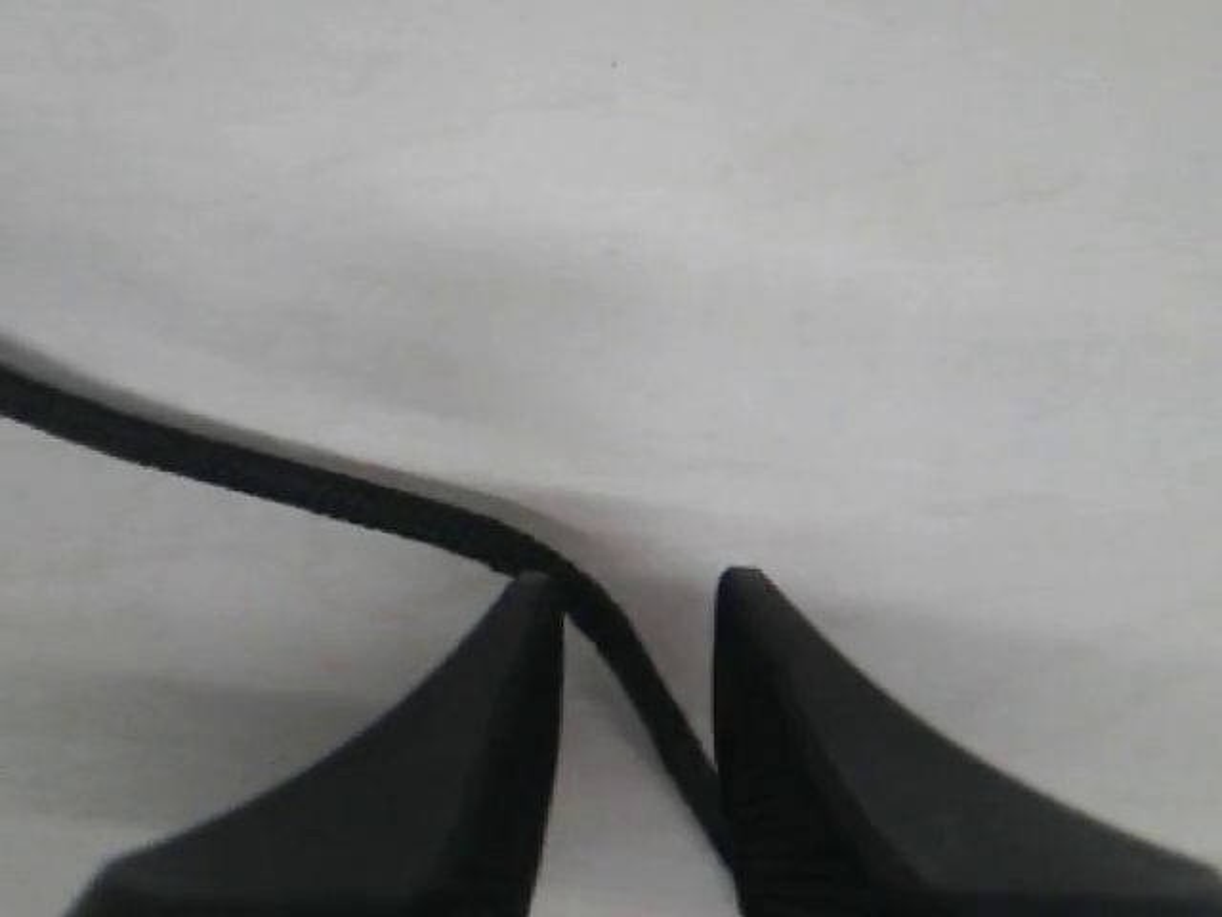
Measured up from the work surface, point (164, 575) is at 0.0 centimetres.
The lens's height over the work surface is 16.0 centimetres.
